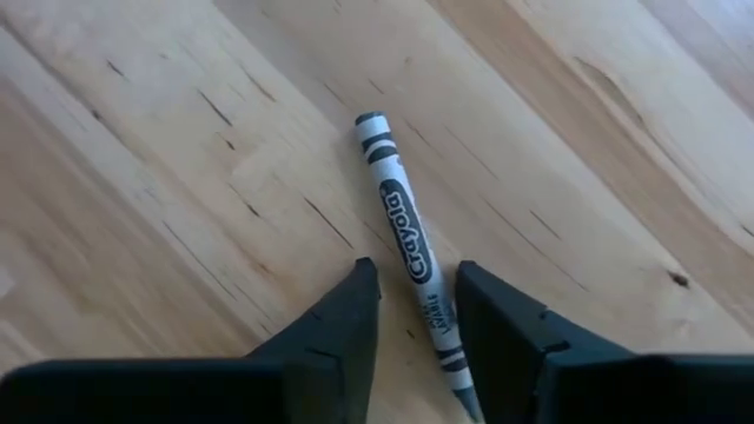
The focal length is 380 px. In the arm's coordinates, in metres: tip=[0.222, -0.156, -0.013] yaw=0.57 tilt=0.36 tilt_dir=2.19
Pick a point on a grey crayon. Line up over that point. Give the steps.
Grey crayon: pixel (407, 249)
Going straight down, the gripper lands at: (421, 277)
Gap right in the picture ~ -0.004 m
Gap up in the picture ~ 0.009 m
Picture right, in the arm's axes = (cos(yaw), sin(yaw)) = (cos(0.57), sin(0.57)) = (0.842, 0.540)
Picture up, in the arm's axes = (-sin(yaw), cos(yaw)) = (-0.540, 0.842)
Move = gap right * picture right + gap up * picture up = -0.004 * (0.842, 0.540) + 0.009 * (-0.540, 0.842) = (-0.008, 0.005) m
Target = tip + move = (0.222, -0.156) + (-0.008, 0.005) = (0.214, -0.151) m
Length of the move = sqrt((-0.008)**2 + 0.005**2) = 0.009 m
Lined up already (within 0.02 m)? 0.009 < 0.02, so yes
